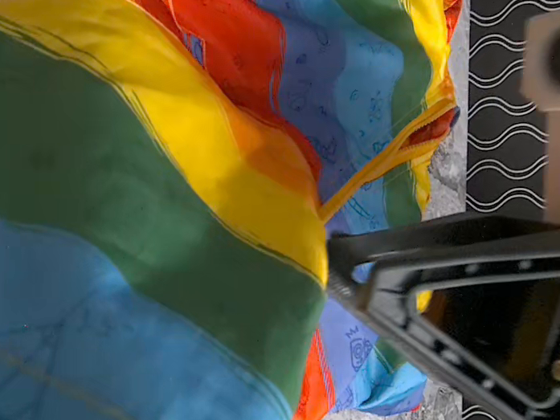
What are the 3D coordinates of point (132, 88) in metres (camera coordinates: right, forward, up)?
(-0.041, 0.144, 0.030)

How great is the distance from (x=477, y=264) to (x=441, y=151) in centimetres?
51.7

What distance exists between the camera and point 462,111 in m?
0.76

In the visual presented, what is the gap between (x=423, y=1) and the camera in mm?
388

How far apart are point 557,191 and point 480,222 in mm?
33

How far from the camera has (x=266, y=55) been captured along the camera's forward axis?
0.925 ft

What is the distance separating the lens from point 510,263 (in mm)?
175

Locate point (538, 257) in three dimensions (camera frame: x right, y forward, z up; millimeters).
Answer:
(75, 172, -14)

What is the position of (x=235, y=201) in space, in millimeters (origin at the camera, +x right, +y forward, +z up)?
(-13, 144, 2)

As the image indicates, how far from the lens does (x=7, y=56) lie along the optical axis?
5.46 inches

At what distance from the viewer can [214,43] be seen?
0.851ft

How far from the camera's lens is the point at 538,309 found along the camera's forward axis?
7.20 inches

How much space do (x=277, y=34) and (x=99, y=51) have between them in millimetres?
148

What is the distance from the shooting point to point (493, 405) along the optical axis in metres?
0.17

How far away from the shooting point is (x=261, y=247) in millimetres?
137
